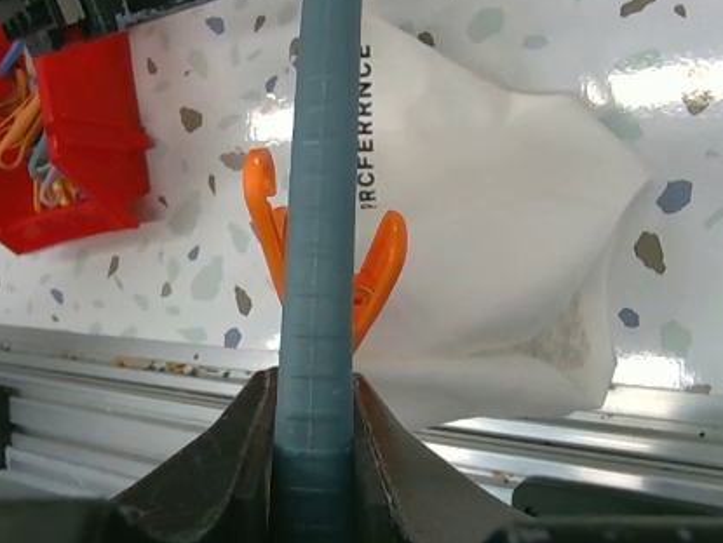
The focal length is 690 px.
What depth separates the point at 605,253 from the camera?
32.3cm

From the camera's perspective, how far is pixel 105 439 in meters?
0.482

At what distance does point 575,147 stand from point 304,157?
0.760 ft

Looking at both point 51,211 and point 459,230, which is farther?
point 51,211

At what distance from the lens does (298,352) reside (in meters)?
0.104

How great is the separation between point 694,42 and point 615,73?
32 mm

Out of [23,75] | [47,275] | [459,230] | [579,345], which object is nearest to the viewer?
[459,230]

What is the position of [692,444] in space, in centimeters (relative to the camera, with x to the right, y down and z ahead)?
(14.8, 7.8, 31.2)

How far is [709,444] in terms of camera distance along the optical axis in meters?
0.309

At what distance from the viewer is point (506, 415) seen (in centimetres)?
33.2

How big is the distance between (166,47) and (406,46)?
0.633 feet

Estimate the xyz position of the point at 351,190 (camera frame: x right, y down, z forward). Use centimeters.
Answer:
(-0.2, -1.3, 11.3)

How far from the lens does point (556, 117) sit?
1.049 feet

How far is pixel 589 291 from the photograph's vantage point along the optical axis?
328mm

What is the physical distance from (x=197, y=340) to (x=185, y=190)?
3.82 inches

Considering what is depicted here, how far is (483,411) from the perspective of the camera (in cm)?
32.4

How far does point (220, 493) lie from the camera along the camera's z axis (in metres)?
0.080

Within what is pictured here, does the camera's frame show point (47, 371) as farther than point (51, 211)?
Yes

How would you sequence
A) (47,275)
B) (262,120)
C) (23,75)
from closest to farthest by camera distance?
(262,120)
(23,75)
(47,275)

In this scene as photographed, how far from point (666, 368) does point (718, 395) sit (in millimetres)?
24

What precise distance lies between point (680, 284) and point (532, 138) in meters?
0.092

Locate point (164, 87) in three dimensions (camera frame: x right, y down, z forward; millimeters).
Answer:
(-127, -118, 440)

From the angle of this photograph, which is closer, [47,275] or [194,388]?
[194,388]
